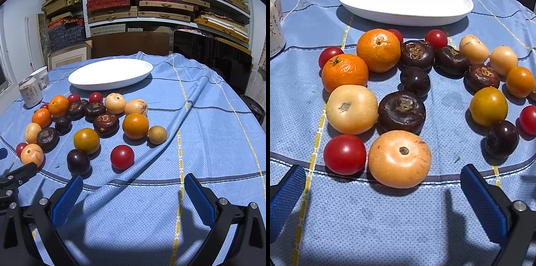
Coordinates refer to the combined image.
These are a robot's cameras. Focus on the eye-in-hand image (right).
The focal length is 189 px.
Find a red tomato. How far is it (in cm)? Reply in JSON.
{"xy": [344, 154], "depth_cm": 12.3}
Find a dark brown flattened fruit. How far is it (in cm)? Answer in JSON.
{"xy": [402, 111], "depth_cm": 15.1}
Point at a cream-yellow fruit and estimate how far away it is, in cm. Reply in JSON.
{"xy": [352, 109], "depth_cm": 14.2}
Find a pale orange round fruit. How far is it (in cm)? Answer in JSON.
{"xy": [400, 159], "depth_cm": 11.8}
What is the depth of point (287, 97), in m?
0.190
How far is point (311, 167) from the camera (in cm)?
14.3
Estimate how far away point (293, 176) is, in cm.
9.4
